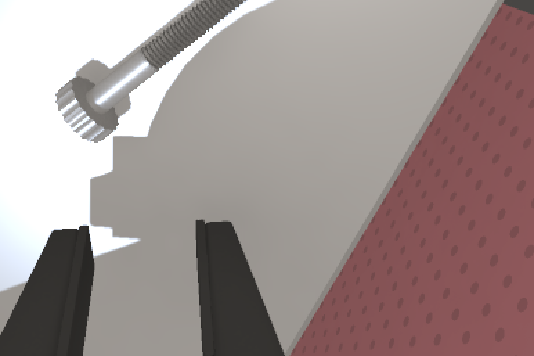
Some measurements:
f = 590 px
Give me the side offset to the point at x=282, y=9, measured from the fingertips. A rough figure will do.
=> right by 3 cm
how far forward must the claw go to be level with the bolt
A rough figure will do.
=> around 1 cm
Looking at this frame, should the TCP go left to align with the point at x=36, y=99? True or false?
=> true
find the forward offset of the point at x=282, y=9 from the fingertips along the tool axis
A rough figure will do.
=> around 2 cm
